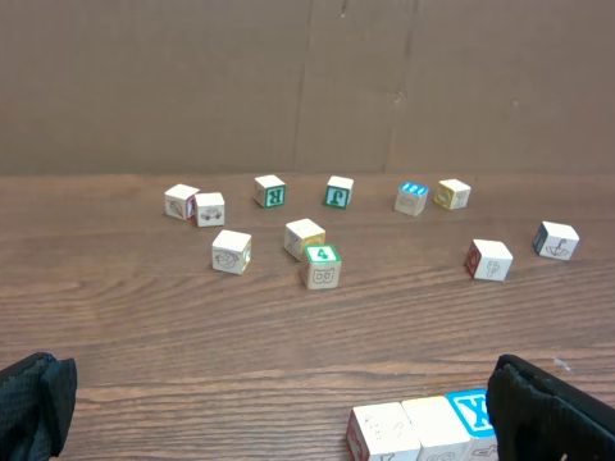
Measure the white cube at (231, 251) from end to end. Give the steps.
Physical span: about 4.0 cm
Edges: (227, 272), (235, 232)
Apparent span = sqrt((235 - 227)^2 + (272 - 232)^2) = 41 px
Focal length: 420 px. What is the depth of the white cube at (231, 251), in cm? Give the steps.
Distance from the camera = focal length * physical span / apparent span = 420 * 4.0 / 41 = 41.0 cm
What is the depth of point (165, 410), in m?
0.272
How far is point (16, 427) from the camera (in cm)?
7.7
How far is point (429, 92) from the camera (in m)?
0.611
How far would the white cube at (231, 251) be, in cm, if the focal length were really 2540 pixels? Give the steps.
Distance from the camera = focal length * physical span / apparent span = 2540 * 4.0 / 41 = 247.8 cm
